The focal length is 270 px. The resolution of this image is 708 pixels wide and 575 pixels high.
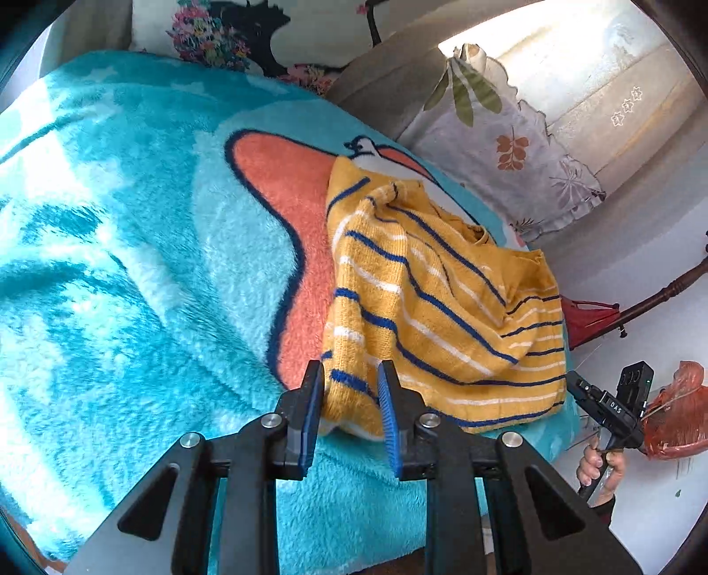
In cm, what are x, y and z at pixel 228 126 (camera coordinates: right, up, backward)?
(-11.6, 16.0, -20.0)

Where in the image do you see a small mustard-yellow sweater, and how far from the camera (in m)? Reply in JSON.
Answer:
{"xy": [442, 304], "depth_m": 0.183}

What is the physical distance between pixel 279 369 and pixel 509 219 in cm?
56.5

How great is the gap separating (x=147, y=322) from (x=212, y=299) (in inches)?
1.64

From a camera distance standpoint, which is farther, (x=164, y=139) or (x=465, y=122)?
(x=465, y=122)

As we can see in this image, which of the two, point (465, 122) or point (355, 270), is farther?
point (465, 122)

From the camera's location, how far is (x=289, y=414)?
0.082 meters

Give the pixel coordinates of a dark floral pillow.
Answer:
(248, 35)

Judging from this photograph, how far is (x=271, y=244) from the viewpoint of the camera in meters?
0.179

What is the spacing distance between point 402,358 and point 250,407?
93mm

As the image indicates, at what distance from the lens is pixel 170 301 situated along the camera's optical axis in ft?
0.369

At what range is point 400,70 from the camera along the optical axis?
30.4 cm

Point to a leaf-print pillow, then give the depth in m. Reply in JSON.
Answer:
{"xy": [508, 150], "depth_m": 0.353}

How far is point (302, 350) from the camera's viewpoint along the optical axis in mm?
160

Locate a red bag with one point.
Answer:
(677, 419)

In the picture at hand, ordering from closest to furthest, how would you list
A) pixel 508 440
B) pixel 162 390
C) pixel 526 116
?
pixel 508 440 < pixel 162 390 < pixel 526 116

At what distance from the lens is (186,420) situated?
4.16 inches

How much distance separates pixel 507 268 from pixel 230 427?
312 mm

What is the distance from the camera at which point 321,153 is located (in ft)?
0.844

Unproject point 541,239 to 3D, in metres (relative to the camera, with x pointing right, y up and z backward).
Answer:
(0.493, 0.150, -0.574)

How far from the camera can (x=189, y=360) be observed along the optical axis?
121 mm
